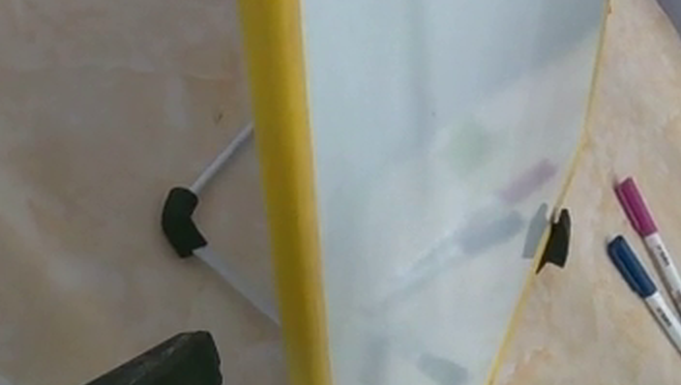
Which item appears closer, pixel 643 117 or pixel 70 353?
pixel 70 353

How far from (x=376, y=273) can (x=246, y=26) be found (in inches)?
2.67

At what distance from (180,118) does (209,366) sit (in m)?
0.206

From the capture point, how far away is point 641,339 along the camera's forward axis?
1.601 feet

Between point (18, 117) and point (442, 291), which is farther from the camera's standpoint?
point (18, 117)

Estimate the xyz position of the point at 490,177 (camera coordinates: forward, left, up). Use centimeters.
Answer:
(25.8, -4.7, 0.5)

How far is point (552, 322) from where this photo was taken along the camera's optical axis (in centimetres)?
43.7

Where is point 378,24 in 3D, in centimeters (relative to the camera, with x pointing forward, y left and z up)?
(13.3, -0.6, 2.6)

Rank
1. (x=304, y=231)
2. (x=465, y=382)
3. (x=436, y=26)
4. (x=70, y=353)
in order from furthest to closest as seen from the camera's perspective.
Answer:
(x=465, y=382), (x=70, y=353), (x=436, y=26), (x=304, y=231)

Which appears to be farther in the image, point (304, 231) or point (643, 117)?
point (643, 117)

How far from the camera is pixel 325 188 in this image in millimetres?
124

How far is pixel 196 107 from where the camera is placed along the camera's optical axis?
35.0 centimetres

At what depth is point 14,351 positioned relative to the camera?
26.0cm

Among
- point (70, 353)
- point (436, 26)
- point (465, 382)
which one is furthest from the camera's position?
point (465, 382)

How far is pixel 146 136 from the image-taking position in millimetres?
328

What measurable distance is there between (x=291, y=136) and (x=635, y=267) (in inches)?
17.29

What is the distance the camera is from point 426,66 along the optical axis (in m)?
0.164

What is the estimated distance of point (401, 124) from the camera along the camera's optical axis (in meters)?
0.156

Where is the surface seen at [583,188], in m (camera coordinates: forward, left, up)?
(0.522, -0.156, 0.003)

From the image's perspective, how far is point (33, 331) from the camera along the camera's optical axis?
26.6 centimetres

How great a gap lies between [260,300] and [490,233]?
9.7 centimetres

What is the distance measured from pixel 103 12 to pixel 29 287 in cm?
12.1

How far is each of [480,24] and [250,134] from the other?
0.178 metres
